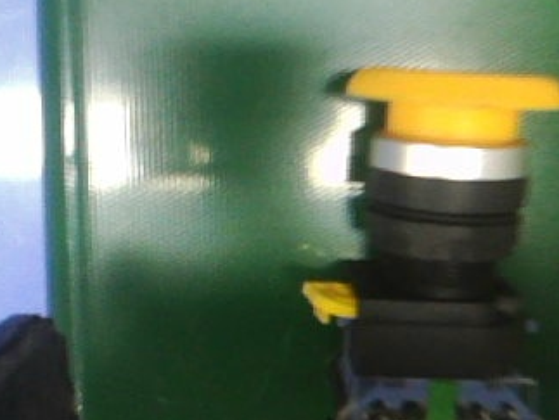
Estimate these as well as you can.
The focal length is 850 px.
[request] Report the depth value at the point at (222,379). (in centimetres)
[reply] 17.2 cm.
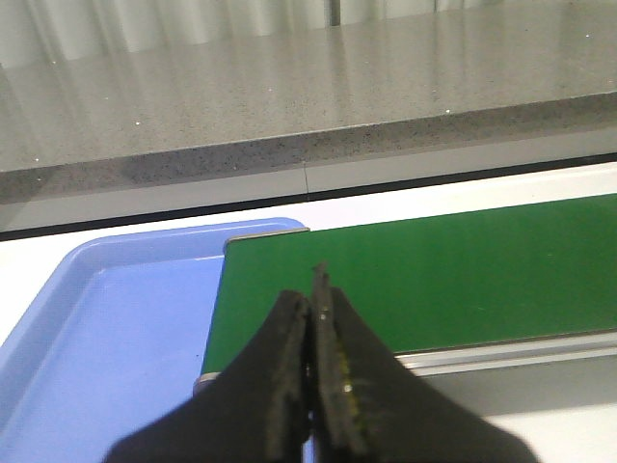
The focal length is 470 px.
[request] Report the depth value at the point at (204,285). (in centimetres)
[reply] 48.7 cm.
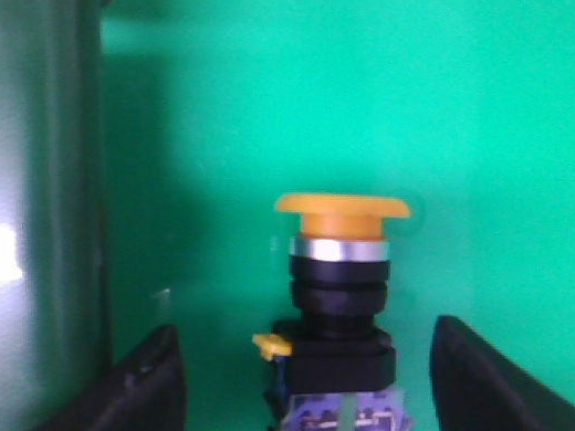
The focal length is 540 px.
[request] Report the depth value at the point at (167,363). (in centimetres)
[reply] 10.4 cm.
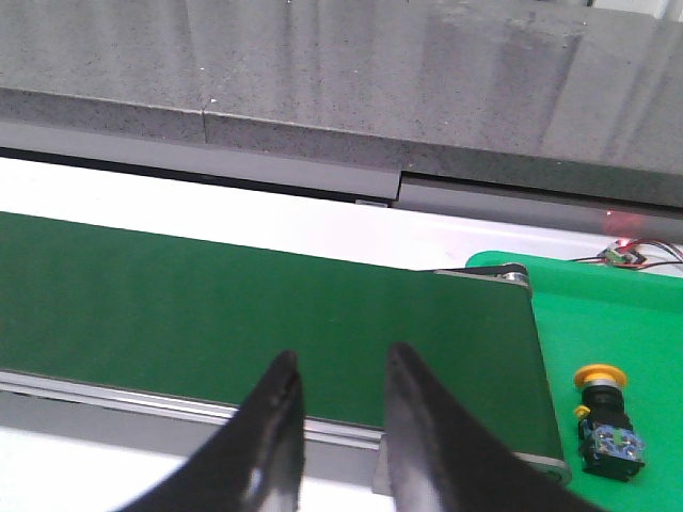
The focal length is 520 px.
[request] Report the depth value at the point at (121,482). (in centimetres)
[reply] 35.4 cm.
